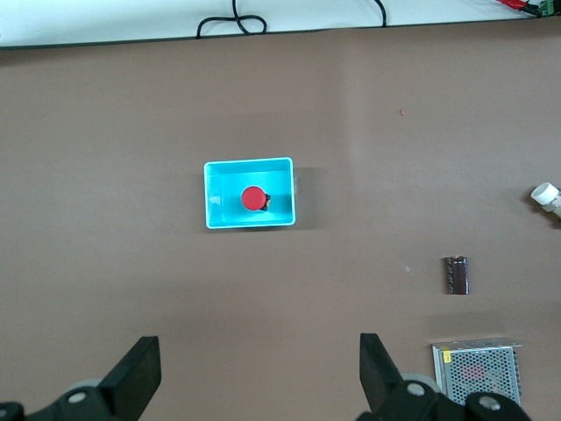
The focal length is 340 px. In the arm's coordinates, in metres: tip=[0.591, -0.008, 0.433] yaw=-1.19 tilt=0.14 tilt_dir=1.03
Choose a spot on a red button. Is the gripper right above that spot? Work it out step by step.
Red button: pixel (254, 197)
Spot straight below the gripper: (300, 255)
Gap right in the picture ≈ -0.066 m
Gap up in the picture ≈ 0.099 m
Picture right, in the arm's axes = (cos(yaw), sin(yaw)) = (cos(-1.19), sin(-1.19)) = (0.372, -0.928)
Picture up, in the arm's axes = (-sin(yaw), cos(yaw)) = (0.928, 0.372)
Move = gap right × picture right + gap up × picture up = -0.066 × (0.372, -0.928) + 0.099 × (0.928, 0.372) = (0.067, 0.098) m
Target = tip + move = (0.591, -0.008) + (0.067, 0.098) = (0.658, 0.090) m
Distance to move = √(0.067² + 0.098²) = 0.119 m
Lined up (within 0.02 m)? 0.119 ≥ 0.02, so no
